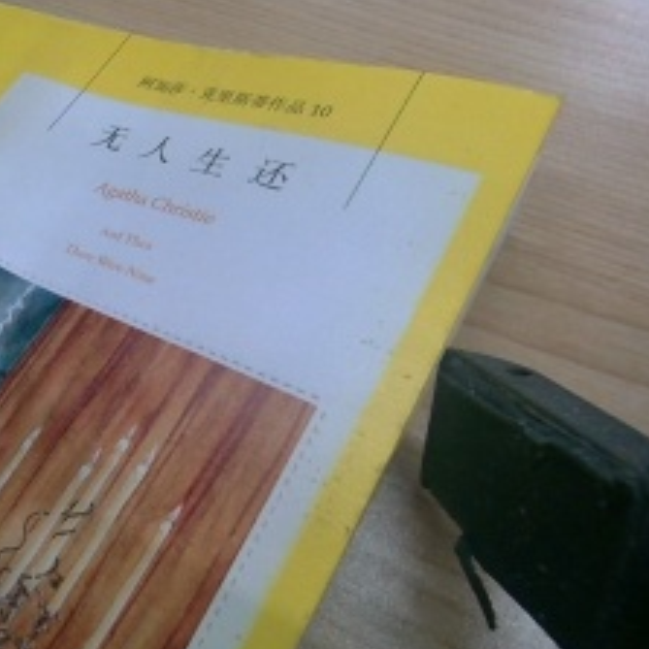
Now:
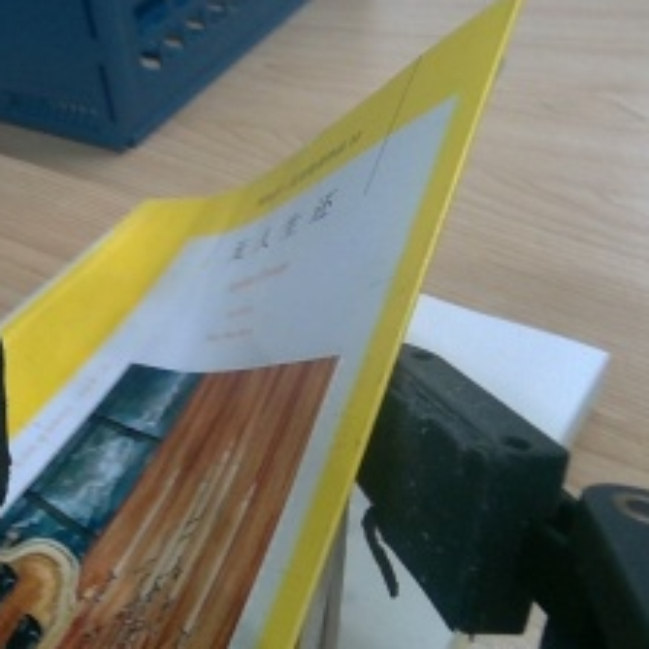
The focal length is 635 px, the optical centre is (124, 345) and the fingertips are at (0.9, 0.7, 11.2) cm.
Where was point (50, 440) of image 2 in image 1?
out of view
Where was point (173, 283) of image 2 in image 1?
[3, 134]
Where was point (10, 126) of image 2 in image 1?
out of view
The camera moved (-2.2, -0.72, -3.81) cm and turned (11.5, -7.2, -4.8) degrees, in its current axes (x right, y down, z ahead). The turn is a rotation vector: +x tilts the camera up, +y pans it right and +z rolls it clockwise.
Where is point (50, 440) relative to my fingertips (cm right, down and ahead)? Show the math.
Same point in image 1: out of view, so can't triangulate
Estimated depth ≈ 16.2 cm
Right of the camera = (x - centre x) * depth / focal length = (50 - 124) * 16.2 / 635 = -1.9 cm
Down from the camera = (y - centre y) * depth / focal length = (440 - 345) * 16.2 / 635 = 2.4 cm
From the fingertips = (right, down, depth) - fingertips = (-1.9, 2.4, 16.2) - (0.9, 0.7, 11.2) = (-2.8, 1.7, 5.0) cm
Between the fingers? no
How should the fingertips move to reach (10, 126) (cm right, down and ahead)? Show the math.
Same point in image 1: out of view, so can't triangulate
Estimated depth ≈ 32.6 cm
Right of the camera = (x - centre x) * depth / focal length = (10 - 124) * 32.6 / 635 = -5.9 cm
Down from the camera = (y - centre y) * depth / focal length = (126 - 345) * 32.6 / 635 = -11.2 cm
From the fingertips = (right, down, depth) - fingertips = (-5.9, -11.2, 32.6) - (0.9, 0.7, 11.2) = (-6.8, -11.9, 21.4) cm
Between the fingers? no
